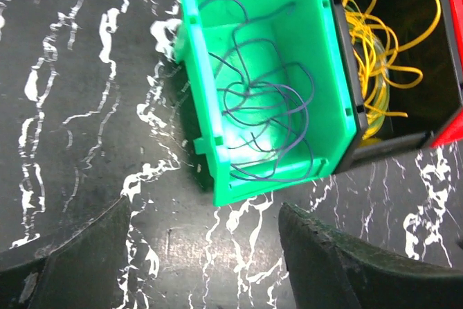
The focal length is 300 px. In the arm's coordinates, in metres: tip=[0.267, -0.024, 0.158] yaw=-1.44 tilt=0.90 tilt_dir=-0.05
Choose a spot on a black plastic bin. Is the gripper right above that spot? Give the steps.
Black plastic bin: pixel (432, 102)
Where the gripper would land: (170, 184)
Offset right in the picture ≈ 0.247 m
Offset up in the picture ≈ 0.082 m
Picture right, in the arm's axes = (cos(yaw), sin(yaw)) = (cos(-1.44), sin(-1.44)) = (0.130, -0.991)
Picture up, in the arm's axes = (-sin(yaw), cos(yaw)) = (0.991, 0.130)
Move = offset right * picture right + offset up * picture up = 0.247 * (0.130, -0.991) + 0.082 * (0.991, 0.130) = (0.113, -0.234) m
Target = tip + move = (0.267, -0.024) + (0.113, -0.234) = (0.380, -0.258) m
Distance to move = sqrt(0.113^2 + (-0.234)^2) = 0.260 m
Lined up (within 0.02 m)? 0.260 >= 0.02, so no
